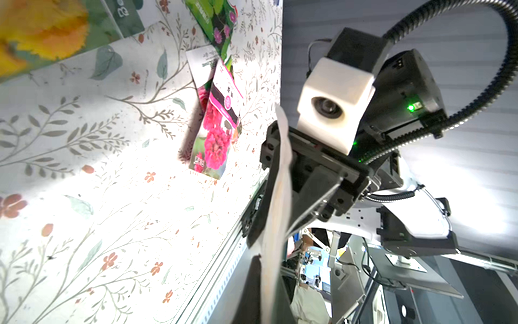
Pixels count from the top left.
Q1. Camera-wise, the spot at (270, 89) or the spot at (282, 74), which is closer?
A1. the spot at (270, 89)

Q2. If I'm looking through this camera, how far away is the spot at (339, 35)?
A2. 10.1 centimeters

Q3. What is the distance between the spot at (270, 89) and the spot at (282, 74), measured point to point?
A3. 18.0 centimeters

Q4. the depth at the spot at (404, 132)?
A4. 17.0 centimeters

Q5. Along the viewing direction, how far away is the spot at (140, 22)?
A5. 18.0 centimeters

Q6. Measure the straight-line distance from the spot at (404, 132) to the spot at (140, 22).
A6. 27.4 centimeters

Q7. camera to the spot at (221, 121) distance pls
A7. 32.1 centimeters

